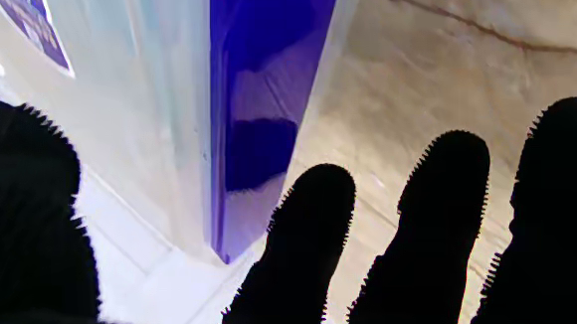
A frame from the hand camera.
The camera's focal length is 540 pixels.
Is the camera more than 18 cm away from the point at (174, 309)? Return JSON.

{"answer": true}

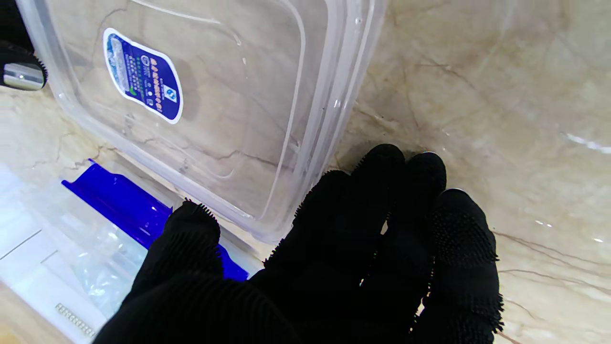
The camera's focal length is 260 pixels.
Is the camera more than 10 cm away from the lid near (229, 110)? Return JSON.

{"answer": true}

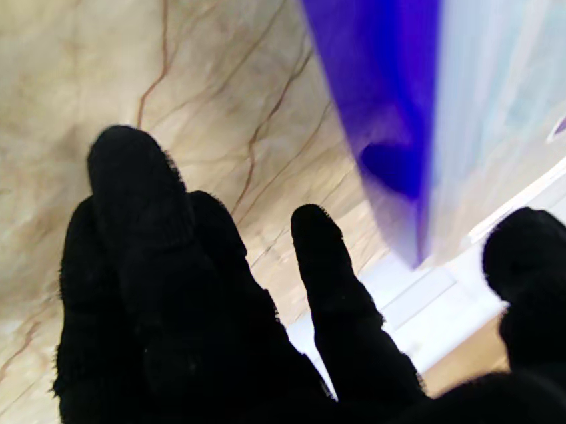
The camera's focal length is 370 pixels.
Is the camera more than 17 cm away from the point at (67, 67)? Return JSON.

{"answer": false}

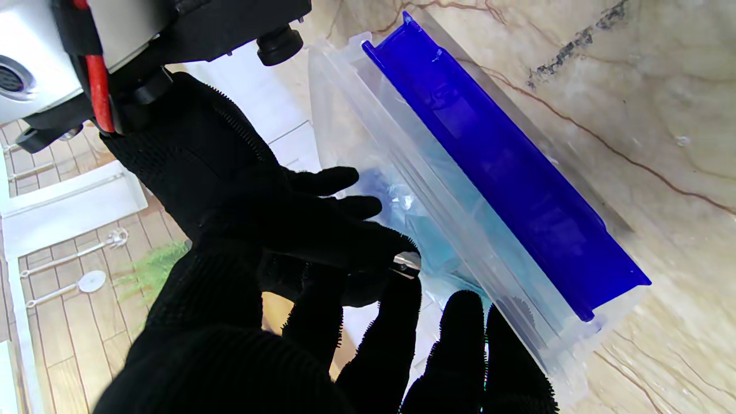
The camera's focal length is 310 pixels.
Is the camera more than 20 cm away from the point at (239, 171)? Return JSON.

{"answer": false}

